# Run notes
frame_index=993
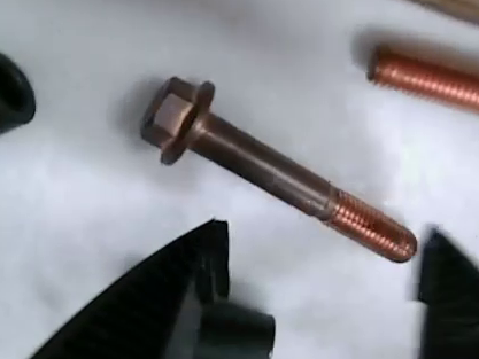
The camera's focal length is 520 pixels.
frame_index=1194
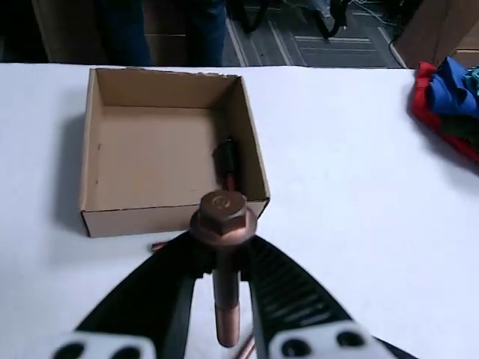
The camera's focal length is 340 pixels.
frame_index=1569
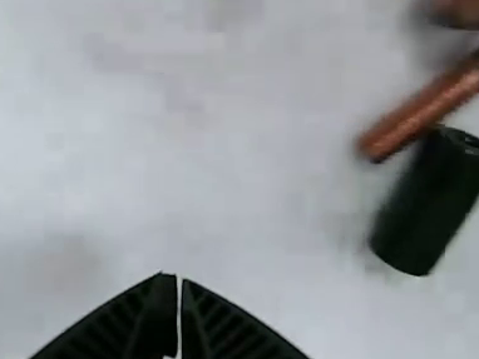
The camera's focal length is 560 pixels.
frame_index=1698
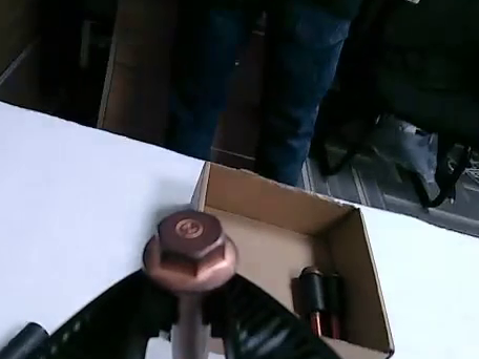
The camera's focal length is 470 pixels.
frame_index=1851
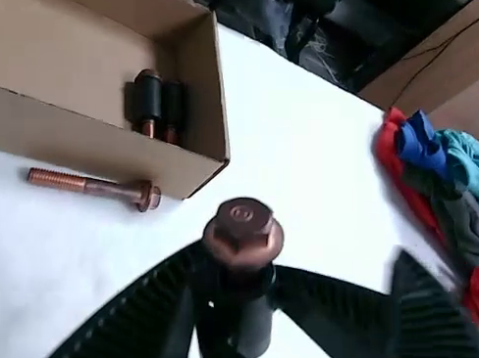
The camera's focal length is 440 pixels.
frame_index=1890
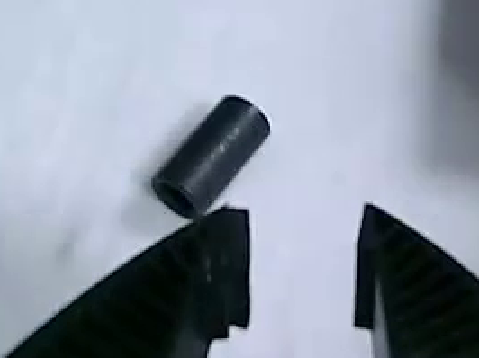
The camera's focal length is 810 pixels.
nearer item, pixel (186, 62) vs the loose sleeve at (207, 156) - The loose sleeve at (207, 156).
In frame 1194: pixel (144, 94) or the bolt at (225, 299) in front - The bolt at (225, 299).
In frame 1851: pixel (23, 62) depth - 0.284m.
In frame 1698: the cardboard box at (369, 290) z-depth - 0.383m.
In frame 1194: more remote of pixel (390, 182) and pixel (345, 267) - Pixel (390, 182).
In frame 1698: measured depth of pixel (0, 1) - 1.122m.
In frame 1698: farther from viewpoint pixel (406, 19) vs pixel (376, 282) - Pixel (406, 19).
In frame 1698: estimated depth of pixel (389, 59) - 1.635m.
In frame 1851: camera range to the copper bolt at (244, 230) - 0.105m.
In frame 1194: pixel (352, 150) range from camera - 0.416m.
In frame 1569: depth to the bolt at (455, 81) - 0.134m.
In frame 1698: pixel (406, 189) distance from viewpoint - 1.921m.
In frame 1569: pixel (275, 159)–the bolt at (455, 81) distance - 0.045m.
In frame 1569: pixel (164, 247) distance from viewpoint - 0.155m.
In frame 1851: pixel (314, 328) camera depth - 0.109m.
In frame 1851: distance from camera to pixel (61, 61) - 0.304m.
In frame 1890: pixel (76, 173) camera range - 0.238m.
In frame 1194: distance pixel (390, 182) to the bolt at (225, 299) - 0.325m.
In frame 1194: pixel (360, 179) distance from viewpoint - 0.394m.
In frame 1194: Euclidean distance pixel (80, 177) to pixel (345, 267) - 0.267m.
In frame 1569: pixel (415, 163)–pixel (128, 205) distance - 0.074m.
